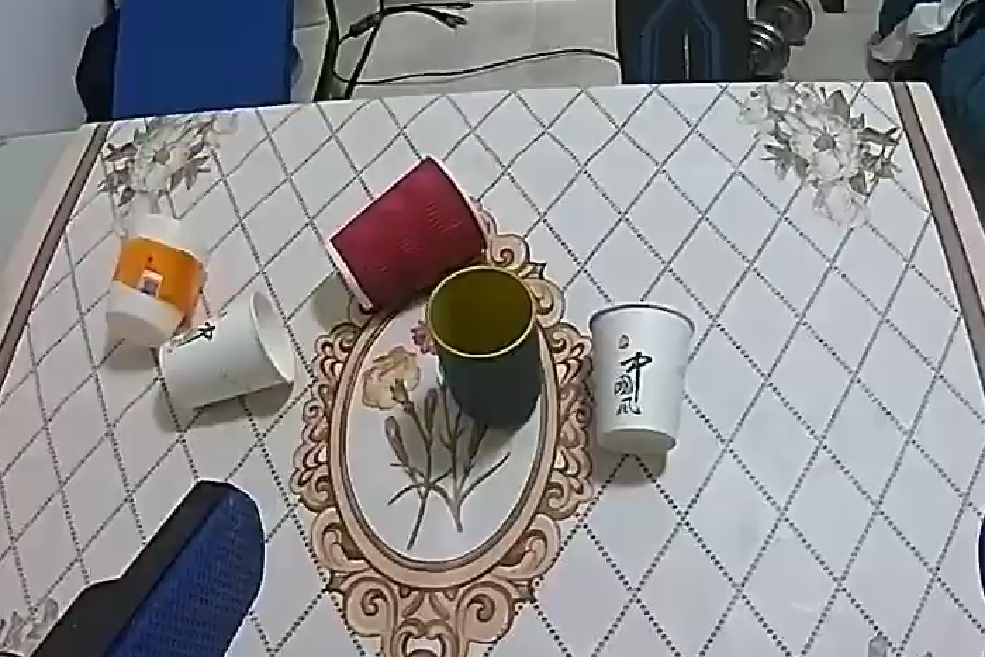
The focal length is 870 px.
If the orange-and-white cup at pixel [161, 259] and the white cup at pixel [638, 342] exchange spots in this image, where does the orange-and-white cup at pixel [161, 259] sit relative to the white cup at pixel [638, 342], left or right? right
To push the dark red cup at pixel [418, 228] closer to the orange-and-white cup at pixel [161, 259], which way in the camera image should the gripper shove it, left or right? left
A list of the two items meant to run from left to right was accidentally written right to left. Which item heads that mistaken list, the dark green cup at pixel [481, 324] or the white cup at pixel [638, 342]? the white cup
